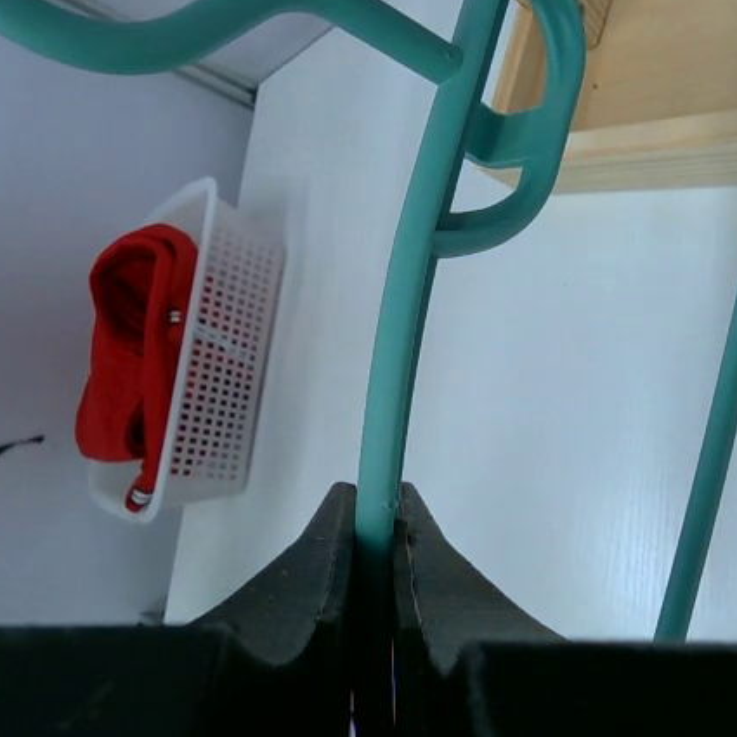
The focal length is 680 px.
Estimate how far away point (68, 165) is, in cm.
82.9
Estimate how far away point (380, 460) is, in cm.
11.0
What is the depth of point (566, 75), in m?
0.119
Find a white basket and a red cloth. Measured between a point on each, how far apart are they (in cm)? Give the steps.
White basket: at (217, 384), depth ≈ 67.2 cm
Red cloth: at (141, 280), depth ≈ 64.9 cm
Offset in the image plane ≈ 12.0 cm
Depth offset = 67.2 - 64.9 = 2.3 cm
Distance = √(offset in the image plane² + depth offset²) = √(12.0² + 2.3²) = 12.2 cm
